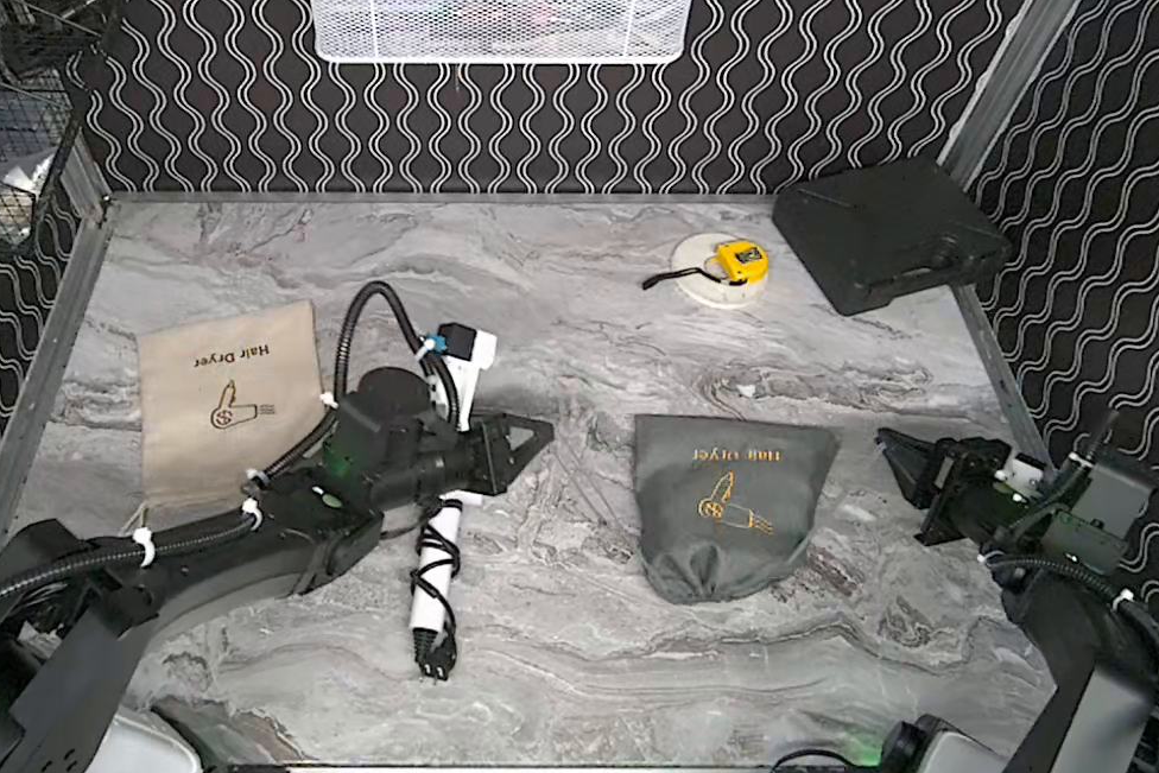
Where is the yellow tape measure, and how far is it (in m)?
(745, 261), 1.128 m
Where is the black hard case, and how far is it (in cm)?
(918, 223), 114.3 cm
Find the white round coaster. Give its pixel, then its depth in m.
(697, 251), 1.168 m
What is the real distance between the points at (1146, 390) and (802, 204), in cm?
41.7
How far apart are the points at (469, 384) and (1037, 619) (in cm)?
44.6
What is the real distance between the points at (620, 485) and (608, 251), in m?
0.339
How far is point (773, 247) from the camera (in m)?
1.174
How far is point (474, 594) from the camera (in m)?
0.885
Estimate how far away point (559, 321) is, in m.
1.102
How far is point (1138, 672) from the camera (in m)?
0.452
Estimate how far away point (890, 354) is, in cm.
107.0
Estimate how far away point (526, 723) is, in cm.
81.5
